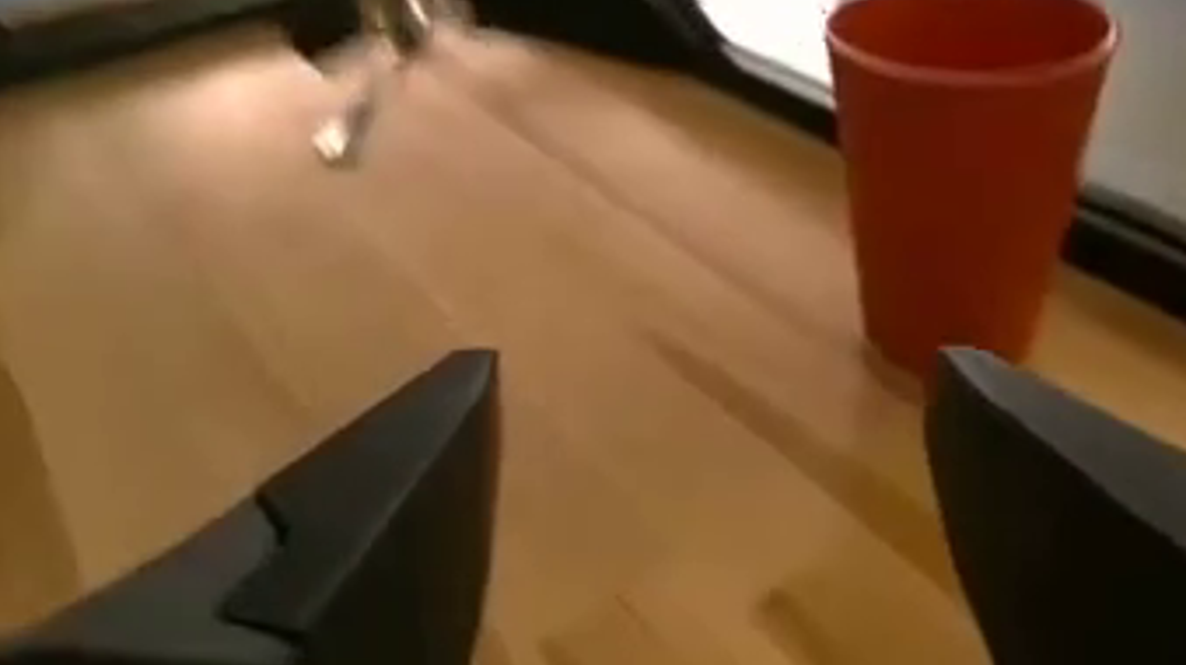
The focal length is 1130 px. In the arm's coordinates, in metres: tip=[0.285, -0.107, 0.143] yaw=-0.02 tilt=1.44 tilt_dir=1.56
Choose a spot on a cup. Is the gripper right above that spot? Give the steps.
Cup: at (967, 166)
Where the gripper would land: below the image
Gap right in the image ≈ 0.073 m
Gap up in the image ≈ 0.183 m
Image right, in the arm's axes = (cos(yaw), sin(yaw)) = (cos(-0.02), sin(-0.02)) = (1.000, -0.020)
Image up, in the arm's axes = (-sin(yaw), cos(yaw)) = (0.020, 1.000)
Move = gap right * image right + gap up * image up = 0.073 * (1.000, -0.020) + 0.183 * (0.020, 1.000) = (0.077, 0.182) m
Goal = tip + move = (0.285, -0.107) + (0.077, 0.182) = (0.362, 0.075) m
Distance to move = sqrt(0.077^2 + 0.182^2) = 0.198 m
Lined up (within 0.02 m)? 0.198 >= 0.02, so no
